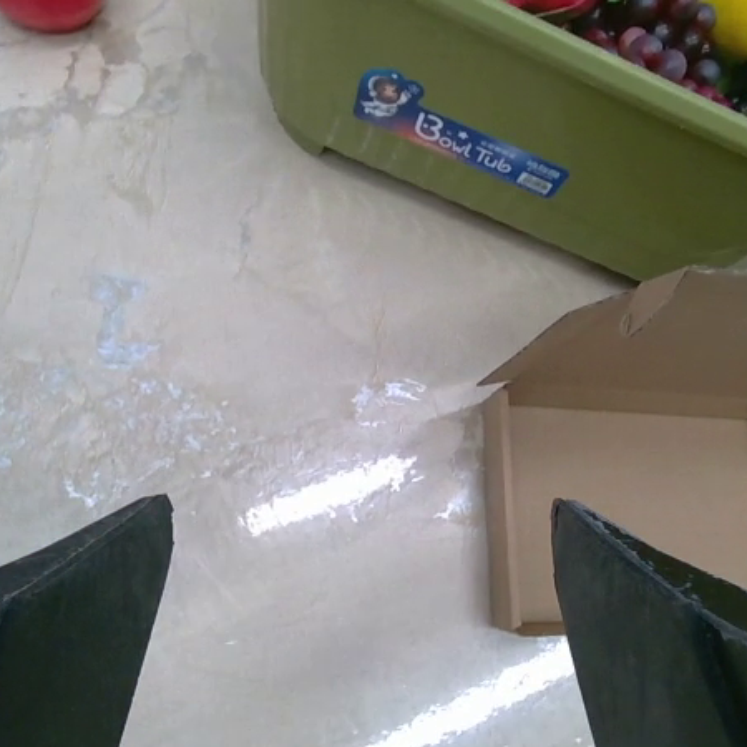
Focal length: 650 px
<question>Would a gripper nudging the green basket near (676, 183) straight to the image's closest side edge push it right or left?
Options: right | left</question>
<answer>right</answer>
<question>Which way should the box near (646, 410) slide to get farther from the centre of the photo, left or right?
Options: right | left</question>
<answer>right</answer>
